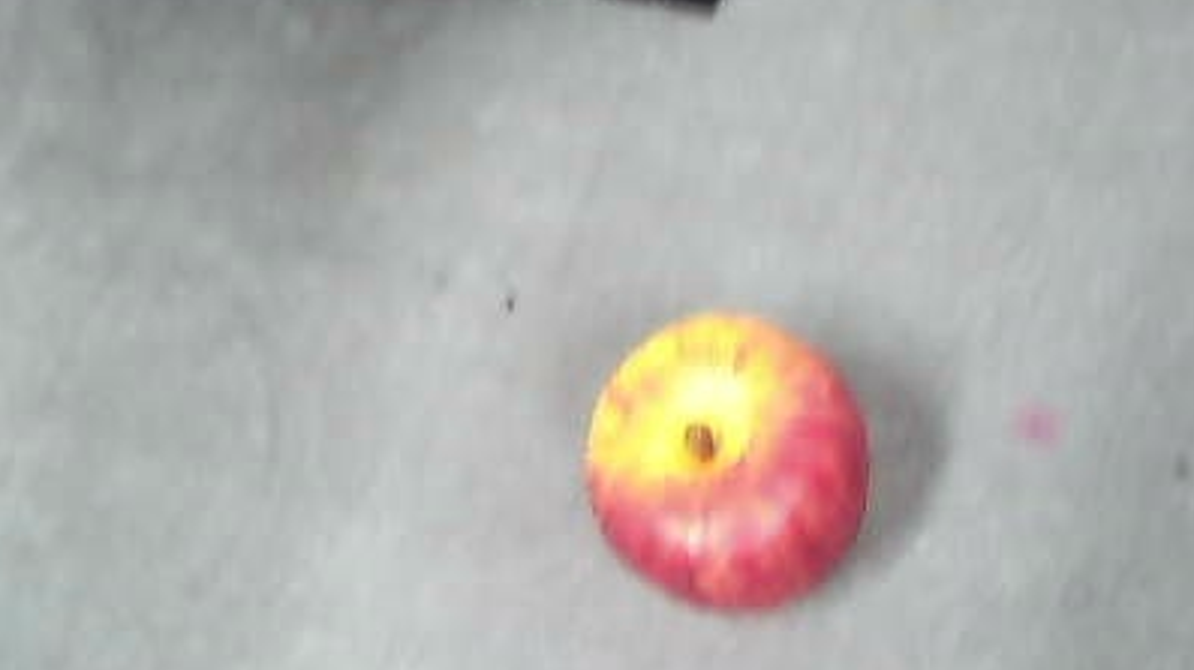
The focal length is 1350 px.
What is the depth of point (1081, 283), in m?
0.382
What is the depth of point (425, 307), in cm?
42.7
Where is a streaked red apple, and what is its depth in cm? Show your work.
Pixel: (732, 461)
Edge pixels: (599, 396), (860, 527)
Apparent size = √((860 − 599)² + (527 − 396)²) = 292 px
Actual size ≈ 7.2 cm
Depth = focal length × actual size ÷ apparent size = 1350 × 7.2 ÷ 292 = 33.3 cm
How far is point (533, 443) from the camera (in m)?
0.403
